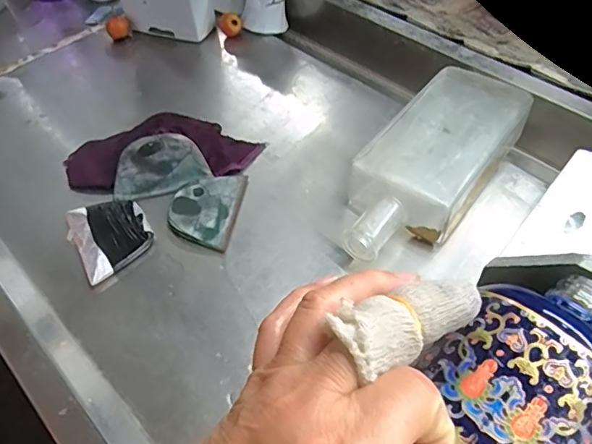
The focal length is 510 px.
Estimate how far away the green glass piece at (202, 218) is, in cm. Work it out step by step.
Endpoints: (244, 175), (219, 252)
Physical size: about 7.1 cm
Apparent size = sqrt((244 - 219)^2 + (252 - 175)^2) = 81 px
Depth = focal length * physical size / apparent size = 510 * 7.1 / 81 = 44.7 cm
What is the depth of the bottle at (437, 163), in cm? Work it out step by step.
Endpoints: (488, 76), (357, 259)
Physical size: about 19.1 cm
Apparent size = sqrt((488 - 357)^2 + (259 - 76)^2) = 225 px
Depth = focal length * physical size / apparent size = 510 * 19.1 / 225 = 43.3 cm
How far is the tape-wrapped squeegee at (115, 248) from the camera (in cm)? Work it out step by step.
Endpoints: (76, 248), (145, 214)
Physical size: about 6.5 cm
Apparent size = sqrt((145 - 76)^2 + (248 - 214)^2) = 77 px
Depth = focal length * physical size / apparent size = 510 * 6.5 / 77 = 43.1 cm
